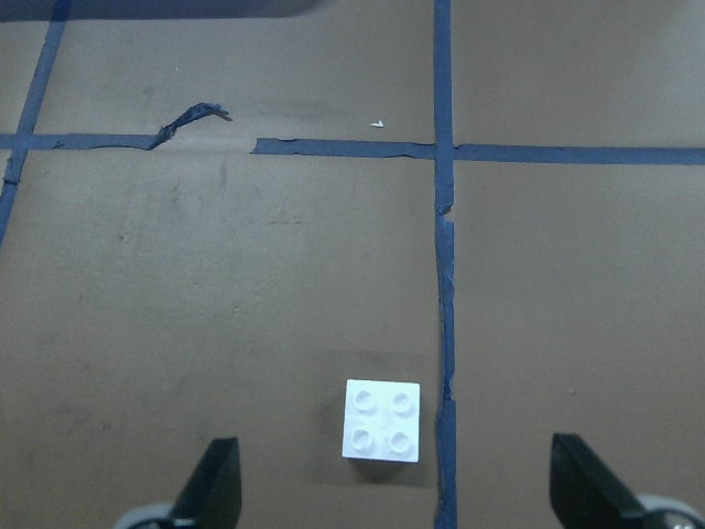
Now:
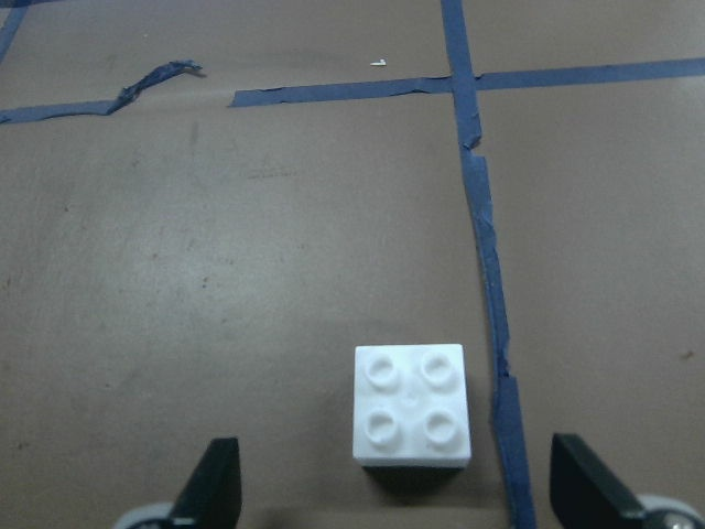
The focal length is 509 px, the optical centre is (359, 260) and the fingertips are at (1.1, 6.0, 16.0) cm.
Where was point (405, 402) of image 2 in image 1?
[378, 422]
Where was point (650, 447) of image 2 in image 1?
[537, 455]
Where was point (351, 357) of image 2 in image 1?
[343, 381]
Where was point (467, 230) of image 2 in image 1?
[433, 285]
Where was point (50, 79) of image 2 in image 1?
[94, 107]
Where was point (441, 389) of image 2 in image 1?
[402, 415]
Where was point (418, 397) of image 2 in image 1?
[386, 420]
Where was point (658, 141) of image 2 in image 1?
[587, 220]
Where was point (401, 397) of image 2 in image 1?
[376, 418]
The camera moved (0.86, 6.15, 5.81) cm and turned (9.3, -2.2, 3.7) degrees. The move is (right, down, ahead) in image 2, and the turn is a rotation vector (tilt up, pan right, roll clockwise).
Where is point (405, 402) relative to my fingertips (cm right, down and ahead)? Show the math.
In image 1: (378, 422)
Lens distortion: small
With the camera's turn undone = (378, 422) rotated by (-9.3, 2.2, -3.7) degrees = (414, 517)
Disparity in y = 517 − 402 = 115 px
Pixels from centre = 517 − 260 = 257 px
Depth = (focal length × move down − pixels from centre × move ahead) / disparity = (509 × 6.15 − 257 × 5.81) / 115 = (3130.35 − 1493.17) / 115 = 1637.18 / 115 = 14.2 cm
Right of the camera = (x − centre x) × depth / focal length = (405 − 359) × 14.2 / 509 = 1.3 cm
Down from the camera = (y − centre y) × depth / focal length = (402 − 260) × 14.2 / 509 = 4.0 cm
Offset = (right, down, depth) − fingertips = (1.3, 4.0, 14.2) − (1.1, 6.0, 16.0) = (0.2, -2.0, -1.8) cm
Between the fingers? no
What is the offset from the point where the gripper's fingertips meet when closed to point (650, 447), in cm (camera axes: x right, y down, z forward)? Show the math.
In image 1: (537, 455)
Lens distortion: small
With the camera's turn undone = (537, 455) rotated by (-9.3, 2.2, -3.7) degrees = (591, 547)
Disparity in y = 547 − 447 = 100 px
Pixels from centre = 547 − 260 = 287 px
Depth = (focal length × move down − pixels from centre × move ahead) / disparity = (509 × 6.15 − 287 × 5.81) / 100 = (3130.35 − 1667.47) / 100 = 1462.88 / 100 = 14.6 cm
Right of the camera = (x − centre x) × depth / focal length = (650 − 359) × 14.6 / 509 = 8.3 cm
Down from the camera = (y − centre y) × depth / focal length = (447 − 260) × 14.6 / 509 = 5.4 cm
Offset = (right, down, depth) − fingertips = (8.3, 5.4, 14.6) − (1.1, 6.0, 16.0) = (7.2, -0.6, -1.4) cm
Between the fingers? no
